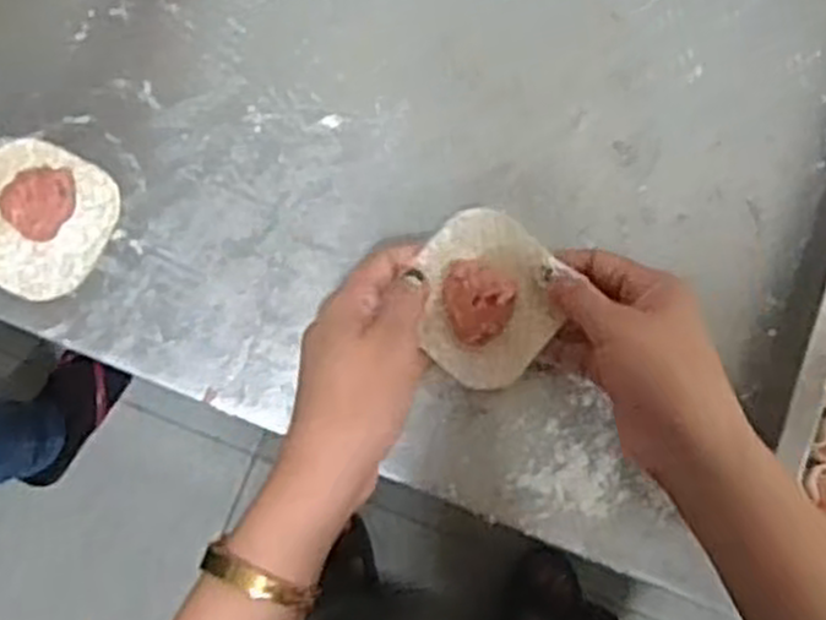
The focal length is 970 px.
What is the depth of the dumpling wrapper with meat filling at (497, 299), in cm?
47.4
